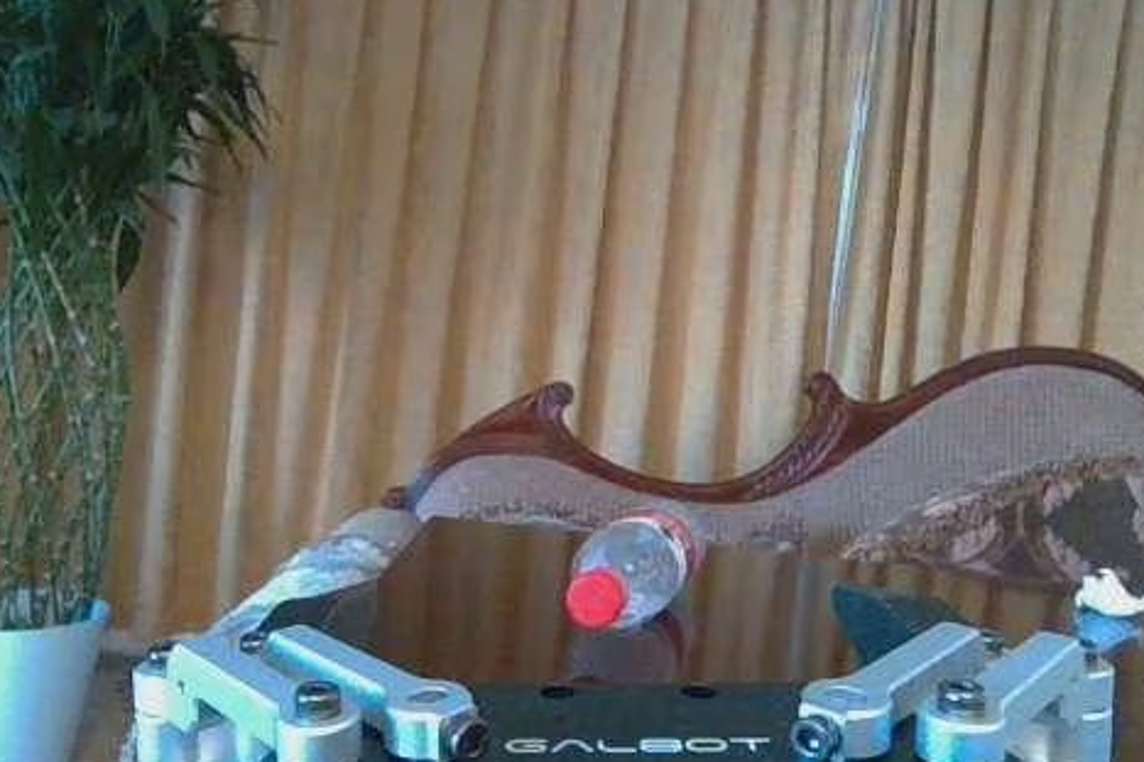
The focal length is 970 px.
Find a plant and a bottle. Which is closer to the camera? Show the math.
Plant: at (50, 20), depth ≈ 175.0 cm
Bottle: at (633, 567), depth ≈ 59.8 cm
Comparison: 59.8 < 175.0
Closer to the camera: bottle
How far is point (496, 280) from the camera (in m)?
2.572
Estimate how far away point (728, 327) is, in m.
2.578
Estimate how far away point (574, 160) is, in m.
2.562
